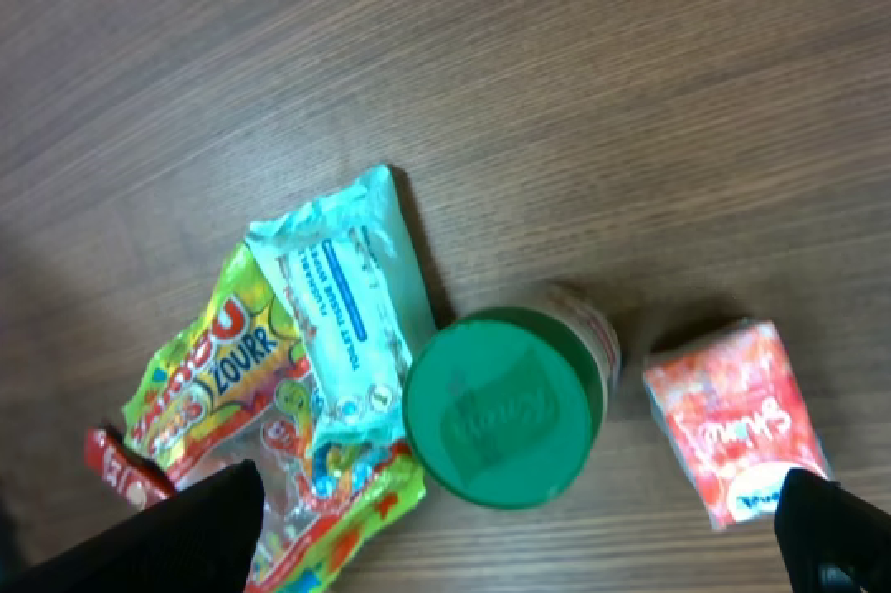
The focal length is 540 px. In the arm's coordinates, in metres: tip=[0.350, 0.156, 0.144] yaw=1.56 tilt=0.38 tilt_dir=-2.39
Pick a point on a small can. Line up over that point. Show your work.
Small can: pixel (511, 380)
Where the gripper would land: (587, 366)
Gap right in the image ~ -0.023 m
Gap up in the image ~ -0.004 m
Image right, in the arm's axes = (cos(yaw), sin(yaw)) = (cos(1.56), sin(1.56)) = (0.011, 1.000)
Image up, in the arm's axes = (-sin(yaw), cos(yaw)) = (-1.000, 0.011)
Move = gap right * image right + gap up * image up = -0.023 * (0.011, 1.000) + (-0.004) * (-1.000, 0.011) = (0.004, -0.023) m
Target = tip + move = (0.350, 0.156) + (0.004, -0.023) = (0.354, 0.133) m
Length of the move = sqrt(0.004**2 + (-0.023)**2) = 0.023 m
Already lined up (within 0.02 m)? 0.023 >= 0.02, so no
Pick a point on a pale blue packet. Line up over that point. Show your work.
Pale blue packet: pixel (331, 250)
Where the gripper would land: (587, 366)
Gap right in the image ~ -0.122 m
Gap up in the image ~ 0.031 m
Image right, in the arm's axes = (cos(yaw), sin(yaw)) = (cos(1.56), sin(1.56)) = (0.011, 1.000)
Image up, in the arm's axes = (-sin(yaw), cos(yaw)) = (-1.000, 0.011)
Move = gap right * image right + gap up * image up = -0.122 * (0.011, 1.000) + 0.031 * (-1.000, 0.011) = (-0.032, -0.122) m
Target = tip + move = (0.350, 0.156) + (-0.032, -0.122) = (0.318, 0.034) m
Length of the move = sqrt((-0.032)**2 + (-0.122)**2) = 0.126 m
Already lined up (within 0.02 m)? 0.126 >= 0.02, so no
